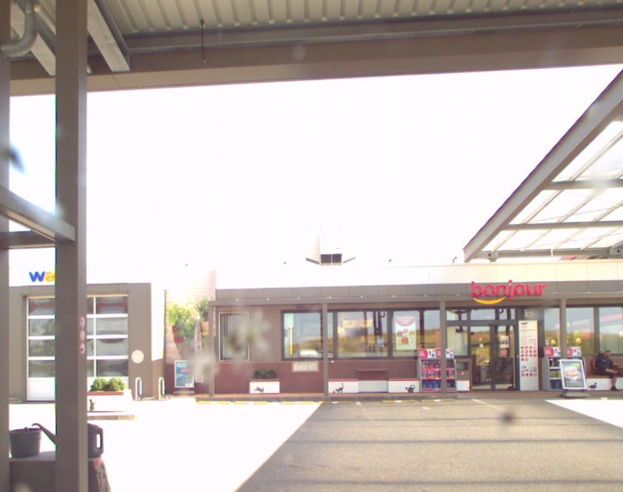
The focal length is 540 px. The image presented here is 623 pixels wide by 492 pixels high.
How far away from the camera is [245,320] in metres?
18.7

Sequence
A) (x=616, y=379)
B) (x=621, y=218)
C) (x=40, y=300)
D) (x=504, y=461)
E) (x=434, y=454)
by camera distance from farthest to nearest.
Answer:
(x=40, y=300)
(x=616, y=379)
(x=621, y=218)
(x=434, y=454)
(x=504, y=461)

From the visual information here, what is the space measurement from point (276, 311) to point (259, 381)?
2.51m

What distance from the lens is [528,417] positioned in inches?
470

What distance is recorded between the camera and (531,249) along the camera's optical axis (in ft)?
64.0

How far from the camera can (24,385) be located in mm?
16510

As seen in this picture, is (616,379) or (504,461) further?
(616,379)

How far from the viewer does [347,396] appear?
649 inches

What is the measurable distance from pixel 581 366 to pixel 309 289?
8.83 meters

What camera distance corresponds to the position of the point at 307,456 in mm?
7528

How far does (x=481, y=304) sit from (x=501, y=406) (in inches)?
202

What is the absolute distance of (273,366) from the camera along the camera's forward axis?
59.9 feet

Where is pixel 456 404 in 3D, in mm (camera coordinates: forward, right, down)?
(14841, 4039, 4370)

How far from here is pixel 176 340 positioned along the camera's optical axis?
18.4m

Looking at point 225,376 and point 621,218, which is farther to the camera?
point 225,376

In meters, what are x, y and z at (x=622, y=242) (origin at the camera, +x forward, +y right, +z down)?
(18.97, 10.17, 0.03)

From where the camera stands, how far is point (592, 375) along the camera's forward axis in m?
17.8

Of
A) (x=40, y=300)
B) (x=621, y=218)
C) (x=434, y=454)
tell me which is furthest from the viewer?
(x=40, y=300)

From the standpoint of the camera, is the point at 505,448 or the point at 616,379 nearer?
the point at 505,448

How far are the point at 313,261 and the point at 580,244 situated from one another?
31.2ft

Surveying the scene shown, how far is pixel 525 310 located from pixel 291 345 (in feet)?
26.3

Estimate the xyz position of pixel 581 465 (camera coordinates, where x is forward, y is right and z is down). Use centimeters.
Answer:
(697, 354, 285)

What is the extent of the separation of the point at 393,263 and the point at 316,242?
3.90 meters
